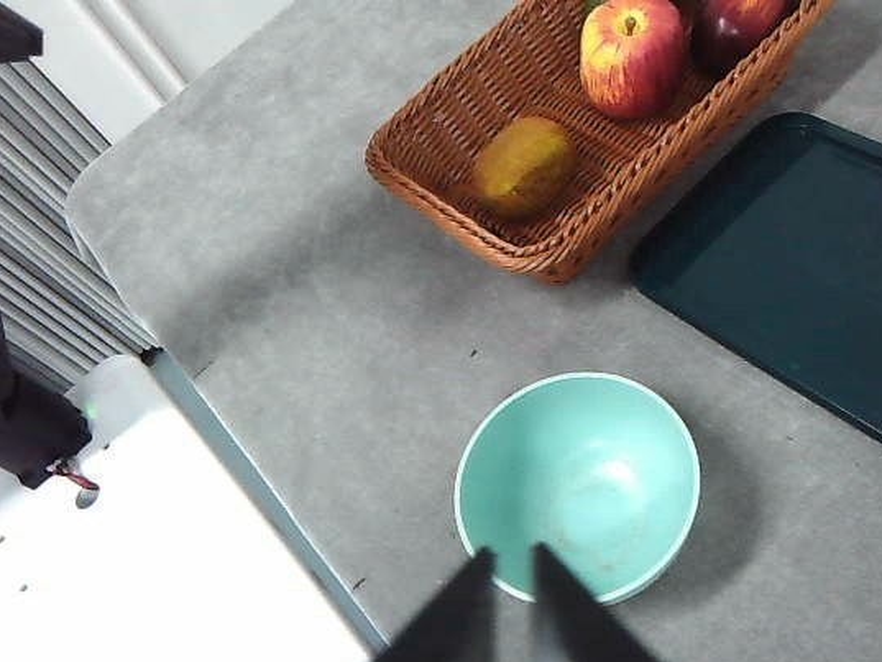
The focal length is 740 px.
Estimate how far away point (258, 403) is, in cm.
51.2
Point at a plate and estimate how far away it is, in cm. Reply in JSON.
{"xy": [861, 280], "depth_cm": 41.6}
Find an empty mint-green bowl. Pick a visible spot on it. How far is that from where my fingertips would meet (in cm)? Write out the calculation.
Where the fingertips would meet: pixel (516, 569), depth ≈ 12.3 cm
Empty mint-green bowl: pixel (577, 485), depth ≈ 41.1 cm
Forward = object depth - fingertip depth = 41.1 - 12.3 = 28.8 cm
Right of the fingertips ≈ 3.6 cm
Down from the fingertips ≈ 2.2 cm
Straight-line distance = sqrt(forward^2 + right^2 + down^2) = sqrt(28.8^2 + 3.6^2 + 2.2^2) = 29.1 cm
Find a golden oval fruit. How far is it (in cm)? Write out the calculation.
Location: (523, 165)
Edge pixels: (485, 209), (565, 128)
Apparent span = sqrt((565 - 485)^2 + (209 - 128)^2) = 114 px
Actual span ≈ 7.2 cm
Depth = focal length * actual span / apparent span = 740 * 7.2 / 114 = 46.7 cm
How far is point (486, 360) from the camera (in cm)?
47.3
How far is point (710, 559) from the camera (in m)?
0.374
